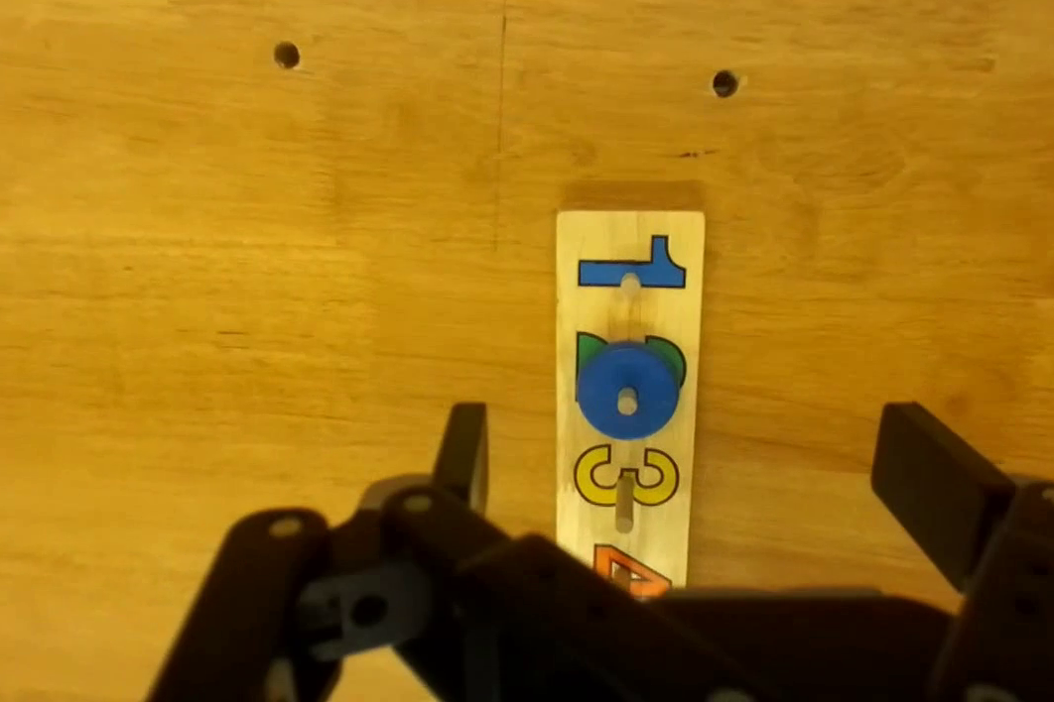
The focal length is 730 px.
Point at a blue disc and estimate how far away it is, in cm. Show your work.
Position in the image: (627, 368)
Edges: (592, 356), (662, 427)
Size in pixels = sqrt((662 - 592)**2 + (427 - 356)**2) = 100 px
Actual size ~ 3.8 cm
Depth = focal length * actual size / size in pixels = 730 * 3.8 / 100 = 27.7 cm
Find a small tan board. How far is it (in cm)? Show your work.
Position in the image: (627, 252)
Edges: (557, 404), (695, 404)
Size in pixels = 695 - 557 = 138 px
Actual size ~ 5.4 cm
Depth = focal length * actual size / size in pixels = 730 * 5.4 / 138 = 28.6 cm
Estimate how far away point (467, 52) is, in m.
0.26
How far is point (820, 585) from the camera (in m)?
0.31
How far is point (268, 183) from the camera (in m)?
0.28
